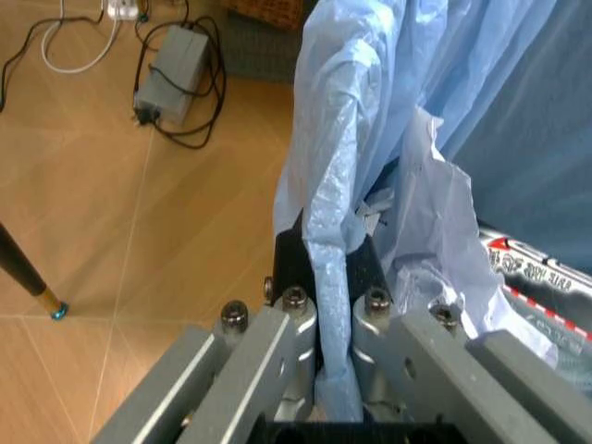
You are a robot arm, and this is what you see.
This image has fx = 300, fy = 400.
Which lies at the greater depth: the point at (272, 140) or the point at (238, 289)?
The point at (272, 140)
Distance from camera to the point at (41, 113): does it exceed 200cm? Yes or no?
No
depth of the point at (22, 117) relative to the point at (66, 363), how much more
About 20cm
What distance separates the point at (22, 117) from the point at (272, 140)?
About 72cm
